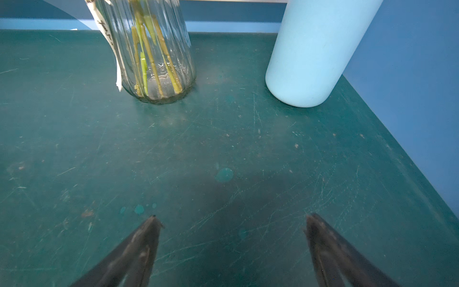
How far does the blue vase seen at column 311, row 54 sit from the gripper fingertips? No need to be exact. Don't use digits.
Eight inches
